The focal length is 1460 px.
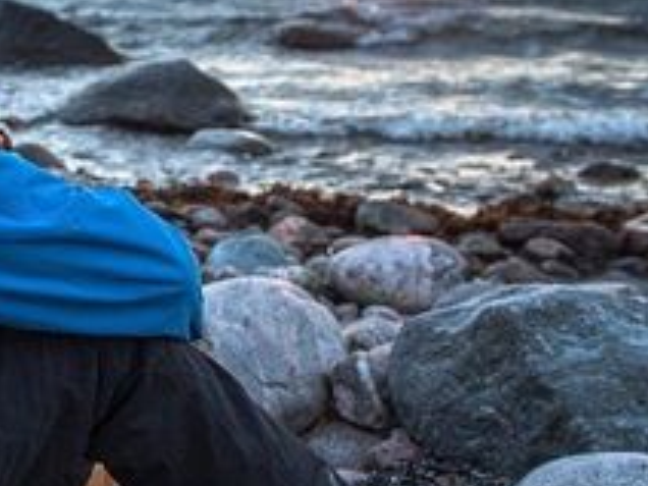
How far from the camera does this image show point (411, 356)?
20.5ft

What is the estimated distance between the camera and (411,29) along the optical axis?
29.9 meters

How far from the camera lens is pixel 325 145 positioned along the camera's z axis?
1642 cm

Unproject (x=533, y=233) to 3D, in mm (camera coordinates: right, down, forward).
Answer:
(1542, -68, 11213)

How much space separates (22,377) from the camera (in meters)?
2.91

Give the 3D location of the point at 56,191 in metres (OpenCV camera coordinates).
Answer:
(-0.51, -0.10, 2.73)

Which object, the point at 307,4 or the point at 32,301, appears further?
the point at 307,4

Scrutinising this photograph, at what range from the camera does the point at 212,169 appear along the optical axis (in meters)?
14.7

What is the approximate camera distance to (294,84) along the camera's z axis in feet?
72.2

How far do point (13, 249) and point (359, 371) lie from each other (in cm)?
374

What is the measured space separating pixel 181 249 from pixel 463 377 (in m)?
3.25

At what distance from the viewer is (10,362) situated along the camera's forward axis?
2915 millimetres

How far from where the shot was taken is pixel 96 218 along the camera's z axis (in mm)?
2748

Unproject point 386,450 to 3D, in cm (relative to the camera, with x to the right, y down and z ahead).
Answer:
(25, 84, 601)

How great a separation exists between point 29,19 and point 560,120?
32.0 feet

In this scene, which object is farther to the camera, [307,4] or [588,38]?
[307,4]

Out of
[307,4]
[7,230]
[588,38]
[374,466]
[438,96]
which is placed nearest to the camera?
[7,230]

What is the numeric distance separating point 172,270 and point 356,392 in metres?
3.44

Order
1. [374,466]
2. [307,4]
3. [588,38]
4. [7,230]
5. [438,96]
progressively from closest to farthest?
1. [7,230]
2. [374,466]
3. [438,96]
4. [588,38]
5. [307,4]

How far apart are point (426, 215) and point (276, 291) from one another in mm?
5497

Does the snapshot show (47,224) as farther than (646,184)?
No

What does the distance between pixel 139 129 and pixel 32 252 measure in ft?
48.5

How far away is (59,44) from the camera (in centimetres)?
2346
